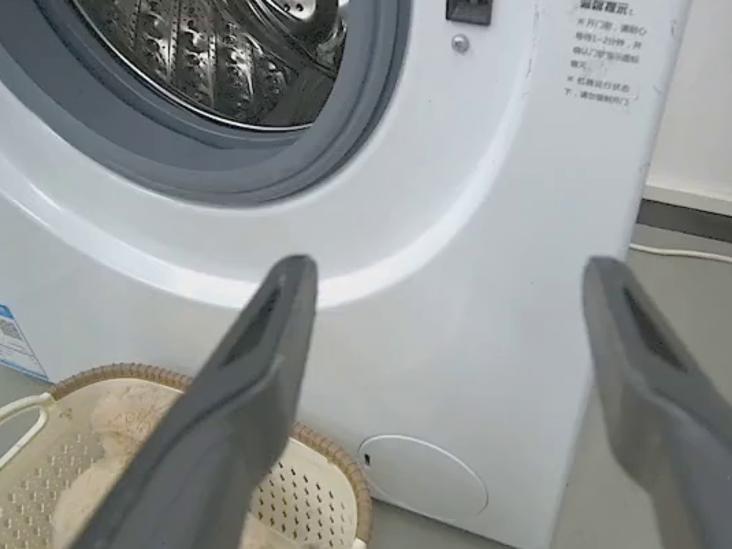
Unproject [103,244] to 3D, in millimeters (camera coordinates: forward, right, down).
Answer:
(551, -208, -25)

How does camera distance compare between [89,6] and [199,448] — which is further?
[89,6]

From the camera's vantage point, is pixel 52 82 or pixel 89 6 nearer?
pixel 52 82

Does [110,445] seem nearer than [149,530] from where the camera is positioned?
No

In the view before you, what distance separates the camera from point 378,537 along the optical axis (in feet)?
2.026

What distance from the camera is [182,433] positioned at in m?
0.079

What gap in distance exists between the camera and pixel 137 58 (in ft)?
1.830

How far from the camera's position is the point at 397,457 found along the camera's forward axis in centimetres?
55.2

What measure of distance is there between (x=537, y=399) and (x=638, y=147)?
19.8 centimetres

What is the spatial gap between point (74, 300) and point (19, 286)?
2.58 inches

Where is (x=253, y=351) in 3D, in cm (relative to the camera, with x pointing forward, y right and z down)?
(9.0, -1.5, 1.0)

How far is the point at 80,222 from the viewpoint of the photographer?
1.815 feet

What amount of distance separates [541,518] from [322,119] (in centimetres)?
35.6

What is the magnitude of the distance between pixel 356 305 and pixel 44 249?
0.287 meters

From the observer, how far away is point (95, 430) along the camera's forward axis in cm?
59.1

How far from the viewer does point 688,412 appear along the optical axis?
0.254 feet

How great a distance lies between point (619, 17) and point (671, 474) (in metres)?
0.242

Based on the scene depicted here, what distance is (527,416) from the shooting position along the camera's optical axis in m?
0.454

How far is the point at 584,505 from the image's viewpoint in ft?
2.065

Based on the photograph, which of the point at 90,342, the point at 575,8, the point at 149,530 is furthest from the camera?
the point at 90,342

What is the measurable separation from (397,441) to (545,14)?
357 millimetres

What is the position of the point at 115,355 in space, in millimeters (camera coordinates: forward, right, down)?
(638, -228, 72)

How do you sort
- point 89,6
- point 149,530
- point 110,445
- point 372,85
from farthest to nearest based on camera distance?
point 110,445, point 89,6, point 372,85, point 149,530
